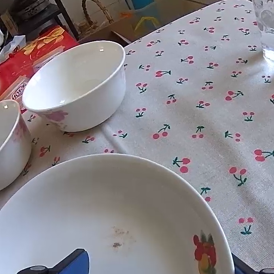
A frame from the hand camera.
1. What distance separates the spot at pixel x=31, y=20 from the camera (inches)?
50.2 in.
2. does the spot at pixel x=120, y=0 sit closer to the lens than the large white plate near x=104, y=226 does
No.
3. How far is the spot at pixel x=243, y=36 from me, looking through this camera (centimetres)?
31.6 cm.
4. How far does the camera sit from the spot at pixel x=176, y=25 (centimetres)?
38.1 cm.
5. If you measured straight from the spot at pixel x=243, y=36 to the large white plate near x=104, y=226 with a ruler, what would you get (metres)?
0.282 m.
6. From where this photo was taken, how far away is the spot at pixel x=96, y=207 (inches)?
6.7 in.
